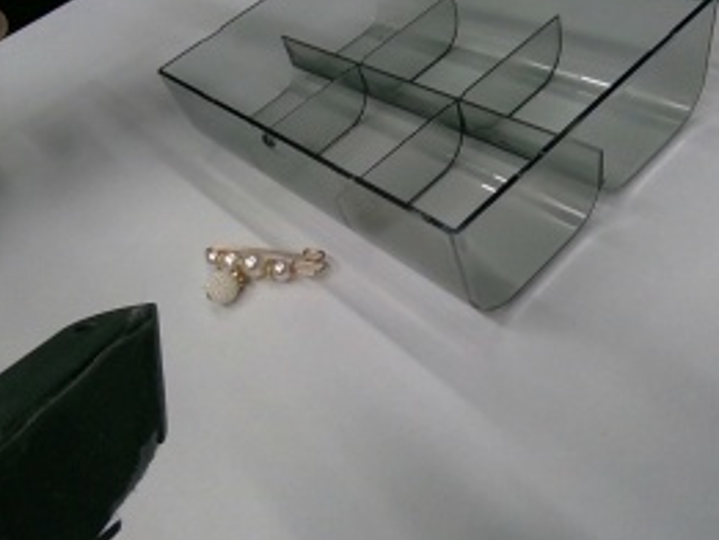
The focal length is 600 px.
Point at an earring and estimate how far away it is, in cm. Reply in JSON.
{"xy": [241, 265], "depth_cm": 22.5}
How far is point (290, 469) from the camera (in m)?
0.173
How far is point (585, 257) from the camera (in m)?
0.190
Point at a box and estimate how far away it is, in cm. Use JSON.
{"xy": [466, 122], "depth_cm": 22.0}
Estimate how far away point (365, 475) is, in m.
0.165
